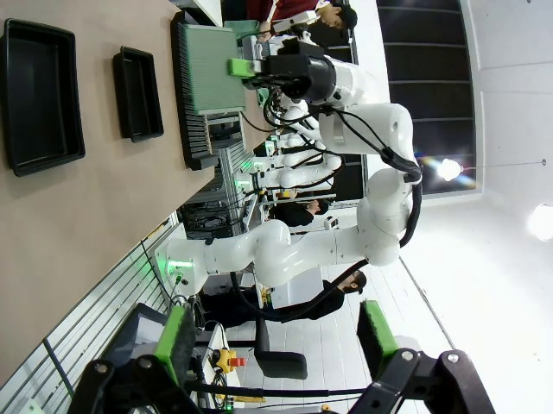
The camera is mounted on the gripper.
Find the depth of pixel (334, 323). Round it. 2.9 meters
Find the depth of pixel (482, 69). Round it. 4.0 meters
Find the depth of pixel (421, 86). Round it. 4.5 meters
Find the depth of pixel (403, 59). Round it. 4.4 meters
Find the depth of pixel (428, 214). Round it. 4.6 meters
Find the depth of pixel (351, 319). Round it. 2.8 meters
